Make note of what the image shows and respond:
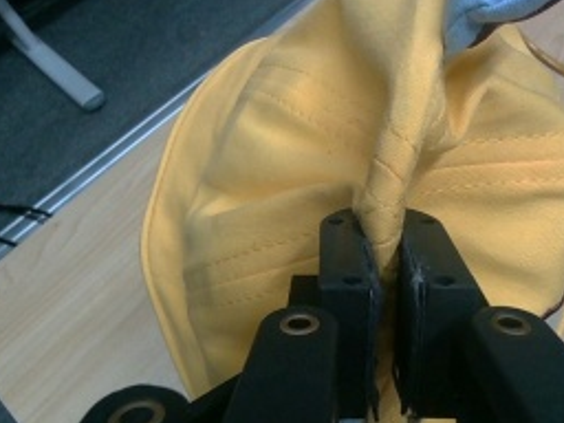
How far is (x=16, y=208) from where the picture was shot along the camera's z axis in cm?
129.0

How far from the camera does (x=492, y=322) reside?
69mm

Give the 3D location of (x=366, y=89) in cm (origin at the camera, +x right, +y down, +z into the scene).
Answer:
(2.4, -3.4, 13.3)

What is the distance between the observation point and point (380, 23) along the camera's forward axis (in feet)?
0.398

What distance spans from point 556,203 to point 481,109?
1.28 inches

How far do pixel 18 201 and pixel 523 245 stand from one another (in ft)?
4.591

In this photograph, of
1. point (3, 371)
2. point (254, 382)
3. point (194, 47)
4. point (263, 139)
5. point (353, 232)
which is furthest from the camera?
point (194, 47)

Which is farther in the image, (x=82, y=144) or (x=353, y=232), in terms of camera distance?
(x=82, y=144)

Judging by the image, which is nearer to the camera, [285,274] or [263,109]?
[285,274]

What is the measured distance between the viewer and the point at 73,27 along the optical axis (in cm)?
165.1

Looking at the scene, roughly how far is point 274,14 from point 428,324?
1.566m

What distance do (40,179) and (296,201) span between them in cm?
136.2

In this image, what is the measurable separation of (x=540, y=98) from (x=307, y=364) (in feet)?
0.342

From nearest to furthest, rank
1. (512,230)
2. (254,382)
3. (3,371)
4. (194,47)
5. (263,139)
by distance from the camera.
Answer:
(254,382)
(512,230)
(263,139)
(3,371)
(194,47)

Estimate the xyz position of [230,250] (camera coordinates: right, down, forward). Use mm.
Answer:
(-14, 11, 136)

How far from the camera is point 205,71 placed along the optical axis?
1.436m

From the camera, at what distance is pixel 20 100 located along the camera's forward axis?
151.0 cm

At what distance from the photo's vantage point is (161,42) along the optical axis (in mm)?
1532

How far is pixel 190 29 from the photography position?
154.2 centimetres

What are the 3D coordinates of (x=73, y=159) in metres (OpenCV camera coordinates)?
(-0.551, -0.137, 1.350)

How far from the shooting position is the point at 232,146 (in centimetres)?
15.2

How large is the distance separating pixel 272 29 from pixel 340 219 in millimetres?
1478
